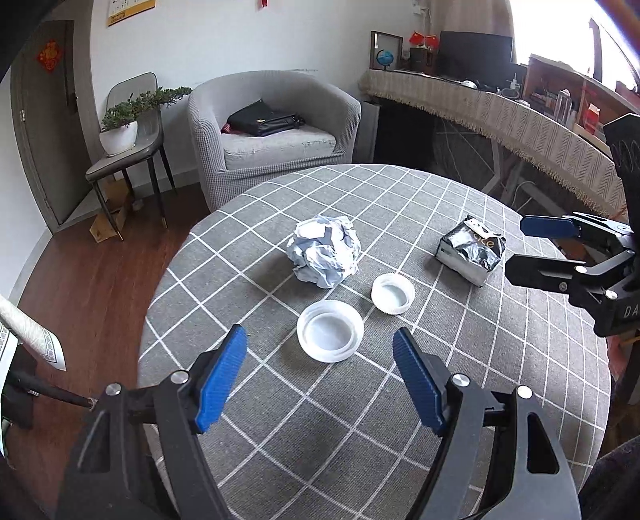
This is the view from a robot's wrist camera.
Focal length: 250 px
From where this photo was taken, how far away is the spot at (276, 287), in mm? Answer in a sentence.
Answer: The depth of the spot at (276, 287) is 178 mm.
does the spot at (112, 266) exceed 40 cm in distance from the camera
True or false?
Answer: true
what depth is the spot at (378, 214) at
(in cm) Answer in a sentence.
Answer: The spot at (378, 214) appears at a camera distance of 25.0 cm.
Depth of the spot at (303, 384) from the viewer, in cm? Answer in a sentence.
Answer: The estimated depth of the spot at (303, 384) from the camera is 12.8 cm.
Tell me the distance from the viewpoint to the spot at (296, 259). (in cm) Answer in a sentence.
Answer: Measured from the camera, the spot at (296, 259) is 16.9 cm away.
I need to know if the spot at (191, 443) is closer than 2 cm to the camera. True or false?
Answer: false
